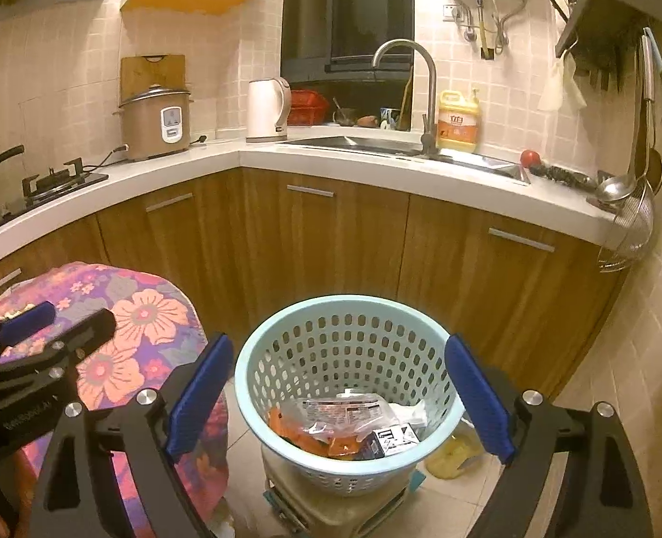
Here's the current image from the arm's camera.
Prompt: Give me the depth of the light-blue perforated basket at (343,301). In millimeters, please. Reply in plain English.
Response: The distance between the lens and the light-blue perforated basket at (343,301) is 434 millimeters.

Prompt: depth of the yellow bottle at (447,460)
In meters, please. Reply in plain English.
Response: From where the picture was taken, the yellow bottle at (447,460) is about 0.670 meters away.

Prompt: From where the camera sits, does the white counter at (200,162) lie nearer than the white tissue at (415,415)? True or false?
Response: false

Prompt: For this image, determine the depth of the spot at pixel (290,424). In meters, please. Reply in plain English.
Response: Seen from the camera, the spot at pixel (290,424) lies at a depth of 0.333 meters.

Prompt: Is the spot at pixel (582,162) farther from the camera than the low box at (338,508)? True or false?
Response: true

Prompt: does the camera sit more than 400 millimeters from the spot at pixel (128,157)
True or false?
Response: true

